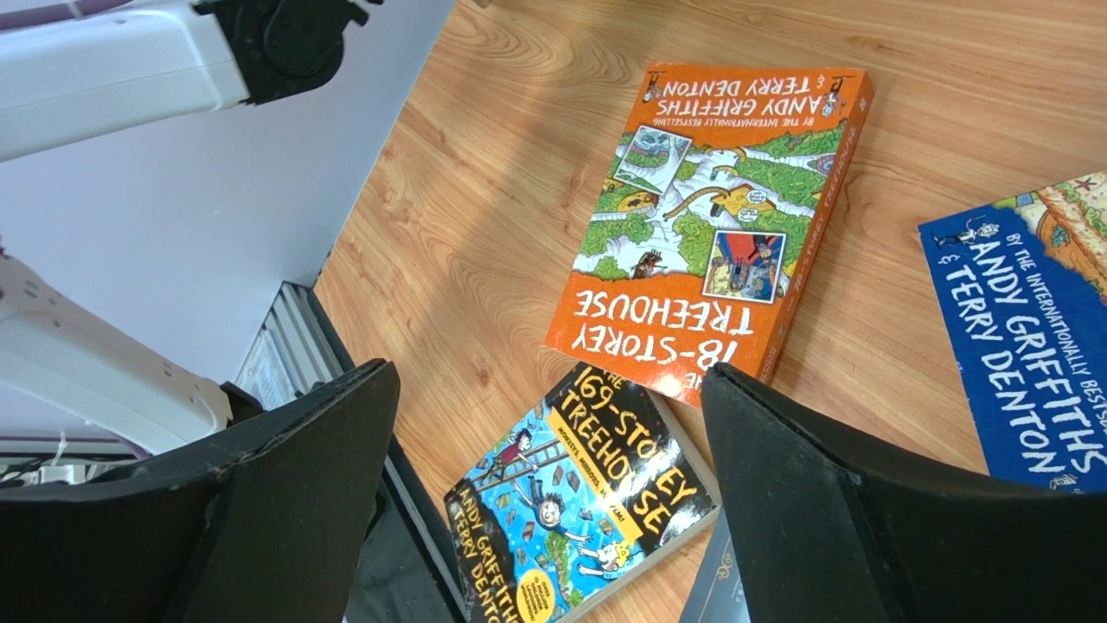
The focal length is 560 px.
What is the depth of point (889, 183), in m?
0.29
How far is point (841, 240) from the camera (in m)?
0.30
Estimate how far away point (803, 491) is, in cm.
8.8
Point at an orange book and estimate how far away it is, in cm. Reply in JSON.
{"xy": [678, 301], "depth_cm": 31.6}
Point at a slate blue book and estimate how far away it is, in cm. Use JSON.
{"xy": [1016, 253], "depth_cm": 22.9}
